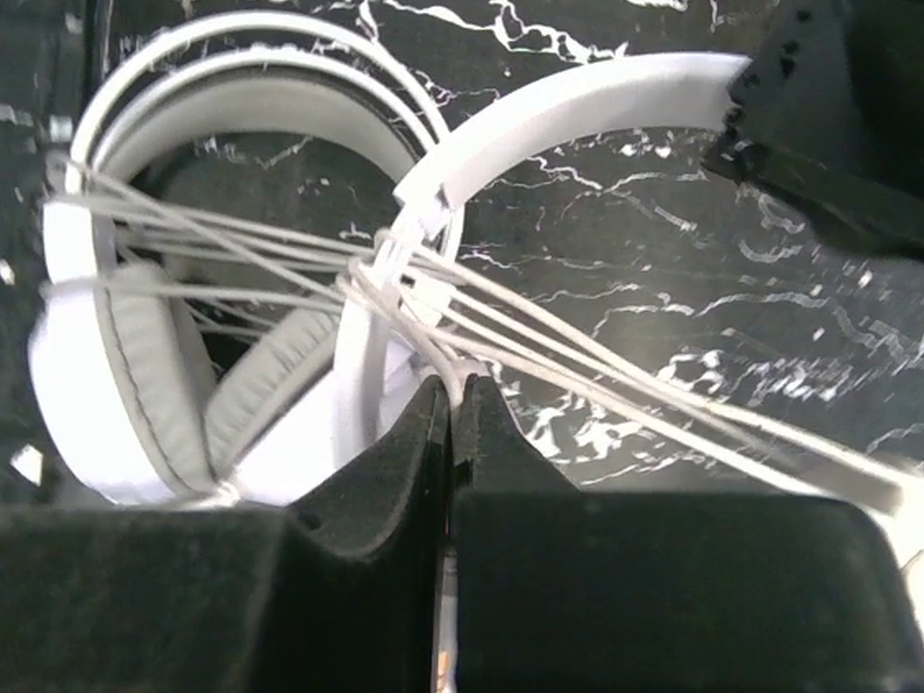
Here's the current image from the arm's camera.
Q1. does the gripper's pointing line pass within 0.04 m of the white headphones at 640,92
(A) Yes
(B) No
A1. (B) No

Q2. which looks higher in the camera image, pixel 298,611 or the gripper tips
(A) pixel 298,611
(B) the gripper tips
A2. (B) the gripper tips

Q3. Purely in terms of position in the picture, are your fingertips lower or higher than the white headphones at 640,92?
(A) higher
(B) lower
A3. (B) lower

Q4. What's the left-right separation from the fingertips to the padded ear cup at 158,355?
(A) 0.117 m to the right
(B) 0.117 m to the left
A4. (B) 0.117 m to the left

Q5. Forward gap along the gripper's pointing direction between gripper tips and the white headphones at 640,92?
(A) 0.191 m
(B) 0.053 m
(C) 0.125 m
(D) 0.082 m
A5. (D) 0.082 m

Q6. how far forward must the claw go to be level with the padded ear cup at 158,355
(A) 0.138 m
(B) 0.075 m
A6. (B) 0.075 m

